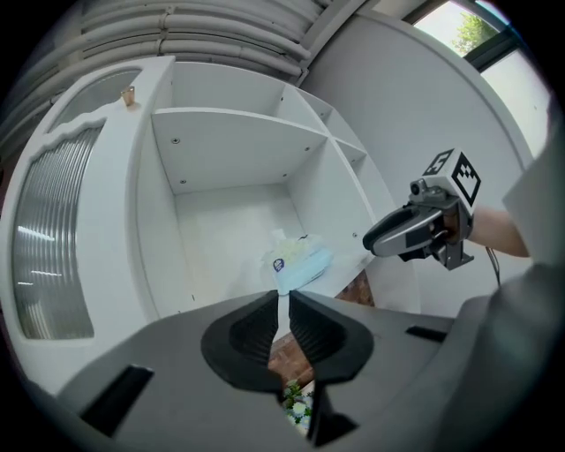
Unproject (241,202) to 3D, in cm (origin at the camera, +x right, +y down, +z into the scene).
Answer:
(-13.2, -7.4, 41.2)

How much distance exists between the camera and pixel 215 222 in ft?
1.167

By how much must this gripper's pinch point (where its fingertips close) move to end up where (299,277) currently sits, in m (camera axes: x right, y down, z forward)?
(0.020, 0.033, 0.102)

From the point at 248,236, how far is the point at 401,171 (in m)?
0.905

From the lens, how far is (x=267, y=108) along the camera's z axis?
45.6 cm

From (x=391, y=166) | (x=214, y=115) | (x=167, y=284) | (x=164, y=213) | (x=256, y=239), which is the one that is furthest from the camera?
(x=391, y=166)

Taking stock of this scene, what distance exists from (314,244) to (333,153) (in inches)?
10.20

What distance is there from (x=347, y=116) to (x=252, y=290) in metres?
1.202

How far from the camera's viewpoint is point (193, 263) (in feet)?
0.973

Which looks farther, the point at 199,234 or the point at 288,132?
the point at 199,234

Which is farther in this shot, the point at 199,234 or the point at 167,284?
the point at 199,234

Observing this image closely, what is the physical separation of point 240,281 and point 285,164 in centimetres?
37.1

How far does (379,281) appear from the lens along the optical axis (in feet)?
1.845

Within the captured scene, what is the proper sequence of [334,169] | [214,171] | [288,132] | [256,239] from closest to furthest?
[288,132] < [214,171] < [334,169] < [256,239]

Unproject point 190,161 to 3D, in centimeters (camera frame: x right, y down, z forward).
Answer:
(-19.8, -13.9, 23.6)

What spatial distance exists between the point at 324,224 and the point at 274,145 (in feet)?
0.895

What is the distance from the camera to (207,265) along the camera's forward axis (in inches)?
12.32

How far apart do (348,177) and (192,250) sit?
17.53 inches

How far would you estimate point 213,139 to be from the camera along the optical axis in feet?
0.695

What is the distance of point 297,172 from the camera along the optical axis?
1.487 ft

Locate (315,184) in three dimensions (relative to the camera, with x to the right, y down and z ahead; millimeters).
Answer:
(103, -132, 404)

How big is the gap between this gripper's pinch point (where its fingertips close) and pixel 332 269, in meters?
0.158

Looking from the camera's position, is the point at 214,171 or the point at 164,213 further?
the point at 214,171

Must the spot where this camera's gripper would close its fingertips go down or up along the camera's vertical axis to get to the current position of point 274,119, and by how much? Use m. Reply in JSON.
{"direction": "up", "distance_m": 0.267}

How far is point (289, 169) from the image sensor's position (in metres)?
0.435

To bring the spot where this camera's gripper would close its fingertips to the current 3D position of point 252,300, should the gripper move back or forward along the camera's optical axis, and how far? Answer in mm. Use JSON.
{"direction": "back", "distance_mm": 27}

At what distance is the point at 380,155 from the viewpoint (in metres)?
0.681
